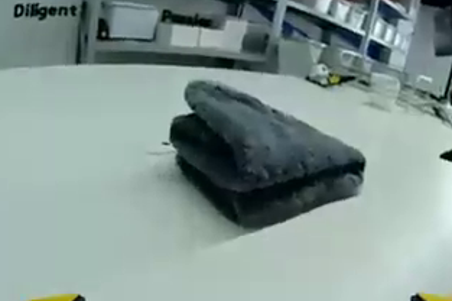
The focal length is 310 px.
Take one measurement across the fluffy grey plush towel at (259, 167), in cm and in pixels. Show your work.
True size ≈ 18.2 cm
Edge pixels: (172, 123), (329, 202)
Size in the image = sqrt((329 - 172)^2 + (202 - 123)^2) = 176 px
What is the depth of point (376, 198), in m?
0.364
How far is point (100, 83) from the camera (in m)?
0.617
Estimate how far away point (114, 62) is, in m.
2.350
